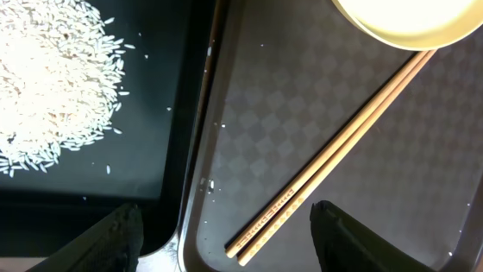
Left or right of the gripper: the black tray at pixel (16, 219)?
left
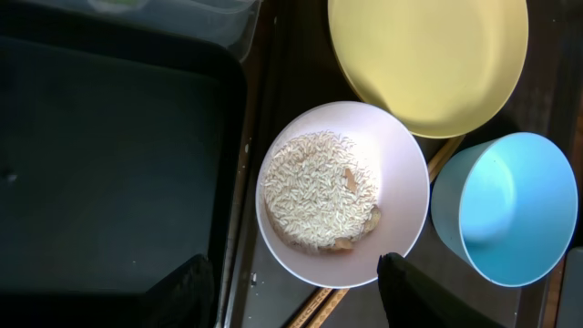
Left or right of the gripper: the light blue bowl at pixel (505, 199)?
right
